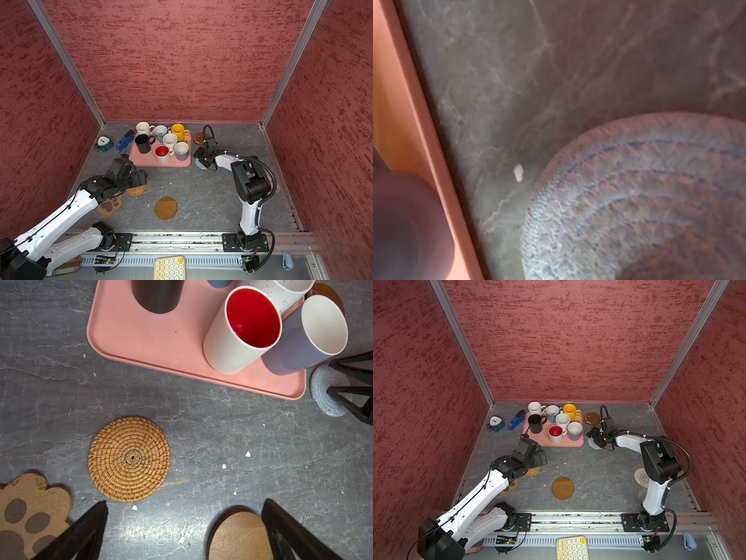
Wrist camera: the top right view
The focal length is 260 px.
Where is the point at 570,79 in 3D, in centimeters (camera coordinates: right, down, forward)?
(0.3, -2.1, 9.9)

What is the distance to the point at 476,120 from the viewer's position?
123mm

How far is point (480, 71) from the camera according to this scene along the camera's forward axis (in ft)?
0.390

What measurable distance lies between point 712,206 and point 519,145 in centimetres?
7.0

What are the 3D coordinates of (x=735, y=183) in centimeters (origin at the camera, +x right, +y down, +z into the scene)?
(4.8, 1.2, 8.3)

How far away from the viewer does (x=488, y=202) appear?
0.127 meters

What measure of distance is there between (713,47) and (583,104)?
3.9 cm

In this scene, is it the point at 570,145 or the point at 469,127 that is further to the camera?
the point at 469,127

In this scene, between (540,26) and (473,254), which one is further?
(473,254)

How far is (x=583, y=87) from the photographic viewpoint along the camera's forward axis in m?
0.098

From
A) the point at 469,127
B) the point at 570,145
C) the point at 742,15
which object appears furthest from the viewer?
the point at 469,127

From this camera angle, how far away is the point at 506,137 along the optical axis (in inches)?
4.57

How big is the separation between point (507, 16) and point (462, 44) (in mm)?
29

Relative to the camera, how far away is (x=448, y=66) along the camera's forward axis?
12.8 centimetres

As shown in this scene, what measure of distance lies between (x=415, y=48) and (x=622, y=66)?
11.5cm

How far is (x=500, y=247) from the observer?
12.7 centimetres

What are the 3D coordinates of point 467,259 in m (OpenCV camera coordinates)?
(-0.048, 0.058, 0.127)

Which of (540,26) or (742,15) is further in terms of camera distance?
(540,26)

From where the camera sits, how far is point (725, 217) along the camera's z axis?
85mm

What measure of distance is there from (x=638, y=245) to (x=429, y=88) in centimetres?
12.4

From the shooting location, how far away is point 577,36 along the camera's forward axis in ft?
0.317

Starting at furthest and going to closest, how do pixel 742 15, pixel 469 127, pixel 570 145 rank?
1. pixel 469 127
2. pixel 570 145
3. pixel 742 15

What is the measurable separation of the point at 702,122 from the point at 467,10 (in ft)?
0.341
